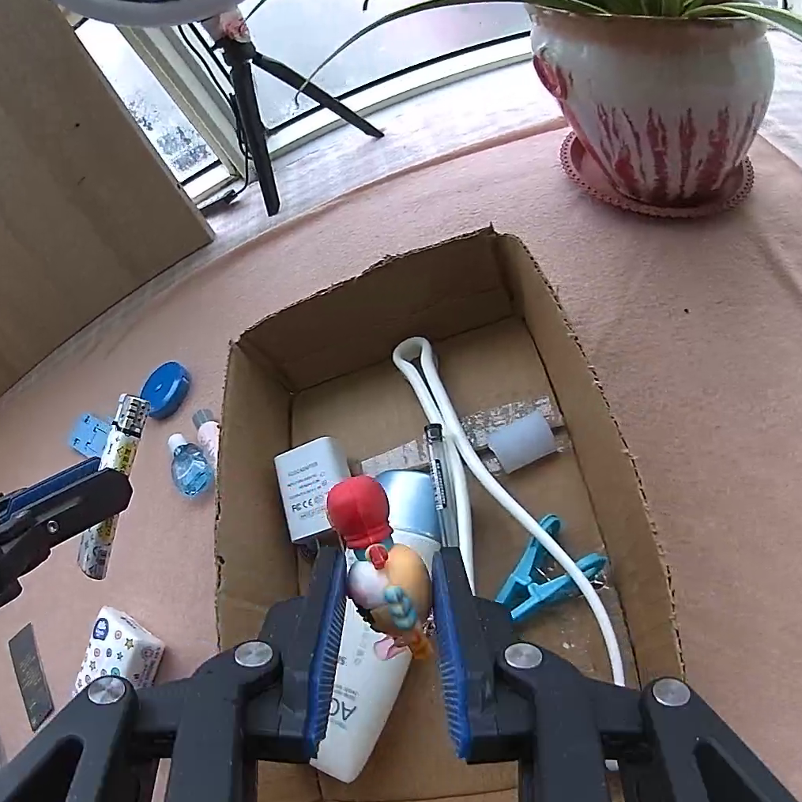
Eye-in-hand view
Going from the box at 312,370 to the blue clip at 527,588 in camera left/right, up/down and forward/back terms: 10.4 cm right, 10.3 cm down and 10.7 cm back.
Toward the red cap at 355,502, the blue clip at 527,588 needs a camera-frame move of 6.6 cm left, 4.6 cm up and 7.2 cm back.
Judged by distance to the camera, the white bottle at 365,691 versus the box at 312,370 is closer.
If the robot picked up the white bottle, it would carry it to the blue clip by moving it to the right in the frame.
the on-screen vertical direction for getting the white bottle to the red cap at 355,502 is up
